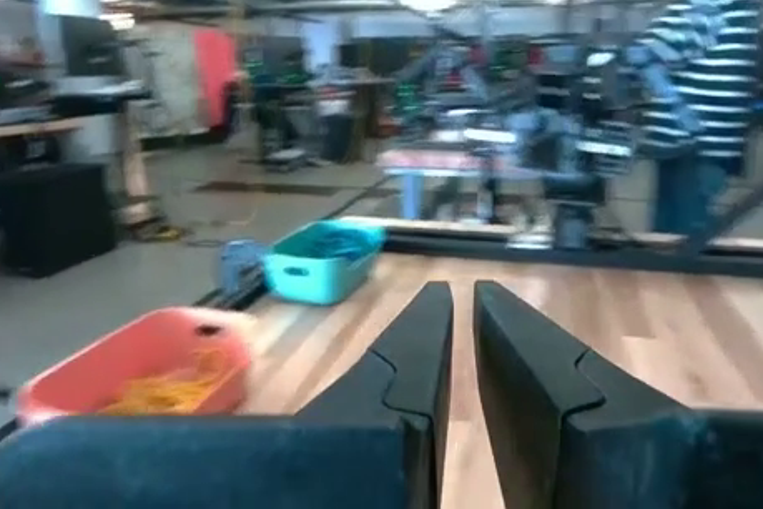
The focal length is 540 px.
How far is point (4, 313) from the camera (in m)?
2.60
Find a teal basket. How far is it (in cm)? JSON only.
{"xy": [311, 278], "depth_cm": 60.1}
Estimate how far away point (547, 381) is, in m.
0.07
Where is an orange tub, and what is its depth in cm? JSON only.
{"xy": [150, 350], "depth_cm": 45.6}
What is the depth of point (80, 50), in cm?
373.3
